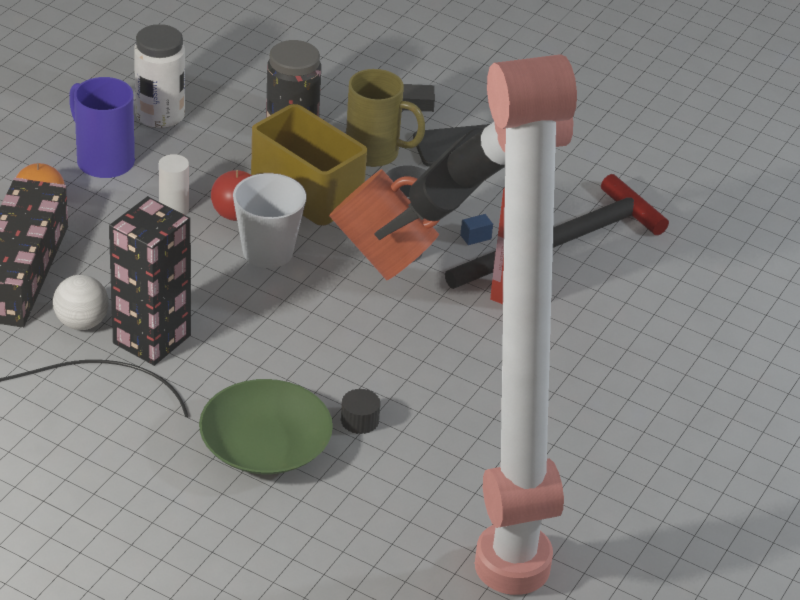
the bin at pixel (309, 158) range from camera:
287 centimetres
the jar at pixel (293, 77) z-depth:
286 centimetres
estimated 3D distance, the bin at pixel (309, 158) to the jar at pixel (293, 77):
11 centimetres
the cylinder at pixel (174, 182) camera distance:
274 centimetres
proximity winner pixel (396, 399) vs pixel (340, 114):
pixel (396, 399)
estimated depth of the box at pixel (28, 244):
262 centimetres
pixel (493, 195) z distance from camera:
286 centimetres
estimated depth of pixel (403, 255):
258 centimetres
